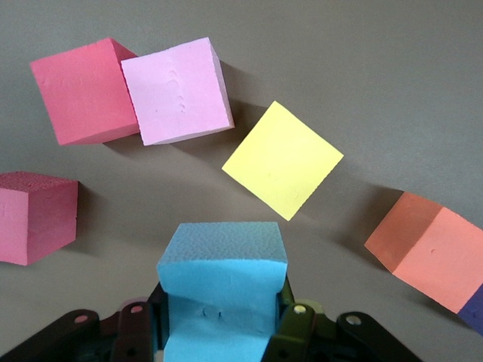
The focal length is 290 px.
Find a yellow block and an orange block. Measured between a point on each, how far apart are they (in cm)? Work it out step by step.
Yellow block: pixel (282, 160), depth: about 20.3 cm
Orange block: pixel (423, 241), depth: about 21.0 cm
Offset across the image: about 11.8 cm
Depth offset = 21.0 - 20.3 = 0.7 cm
Total distance = sqrt(offset across the image^2 + depth offset^2) = sqrt(11.8^2 + 0.7^2) = 11.8 cm
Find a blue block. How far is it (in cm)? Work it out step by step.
Position in the image: (222, 271)
Edges: (166, 292), (278, 292)
Size in pixels = 278 - 166 = 112 px
True size: about 5.0 cm
Distance = focal length * true size / size in pixels = 290 * 5.0 / 112 = 12.9 cm
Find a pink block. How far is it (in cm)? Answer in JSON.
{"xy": [38, 203], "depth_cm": 22.8}
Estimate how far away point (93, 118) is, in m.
0.20
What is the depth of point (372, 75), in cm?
24.9
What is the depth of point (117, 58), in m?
0.20
